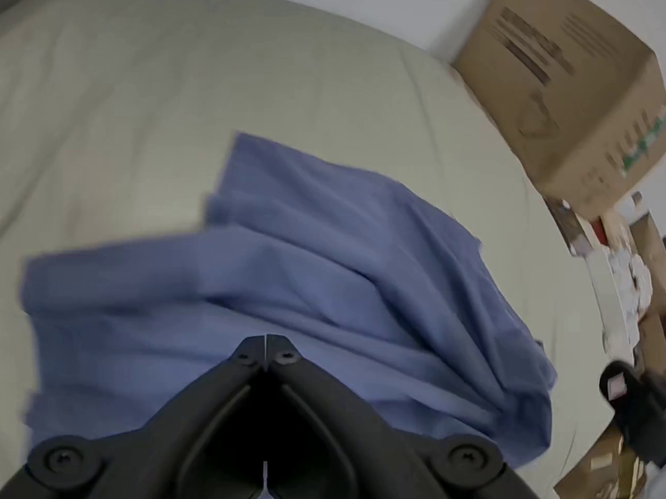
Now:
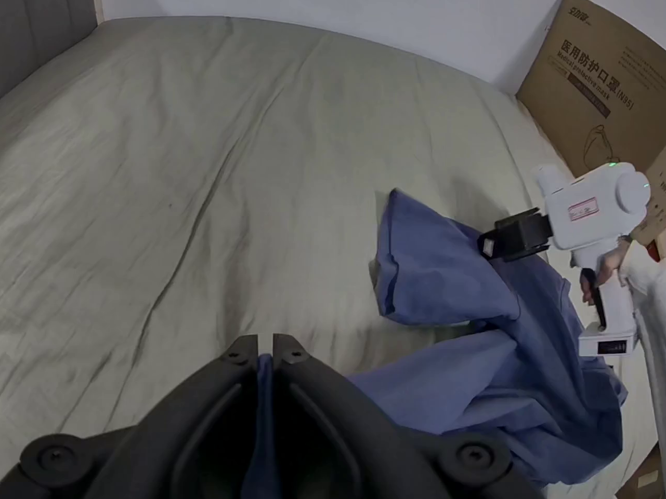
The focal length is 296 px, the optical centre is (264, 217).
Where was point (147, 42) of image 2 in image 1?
[60, 7]
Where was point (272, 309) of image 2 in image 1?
[94, 238]
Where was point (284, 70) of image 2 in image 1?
[180, 26]
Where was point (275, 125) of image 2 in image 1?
[148, 74]
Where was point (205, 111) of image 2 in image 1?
[86, 64]
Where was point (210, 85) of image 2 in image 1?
[100, 42]
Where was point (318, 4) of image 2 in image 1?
out of view
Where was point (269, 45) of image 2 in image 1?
[175, 5]
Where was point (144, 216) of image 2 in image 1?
[8, 158]
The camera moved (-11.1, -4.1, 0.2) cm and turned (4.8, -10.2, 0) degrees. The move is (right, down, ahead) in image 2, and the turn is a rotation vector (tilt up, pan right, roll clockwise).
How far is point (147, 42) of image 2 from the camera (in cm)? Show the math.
Match in image 1: (60, 7)
Lens distortion: too large to triangulate
Depth: about 58.9 cm
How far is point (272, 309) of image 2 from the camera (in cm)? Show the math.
Match in image 1: (94, 238)
Lens distortion: too large to triangulate
Depth: about 24.5 cm
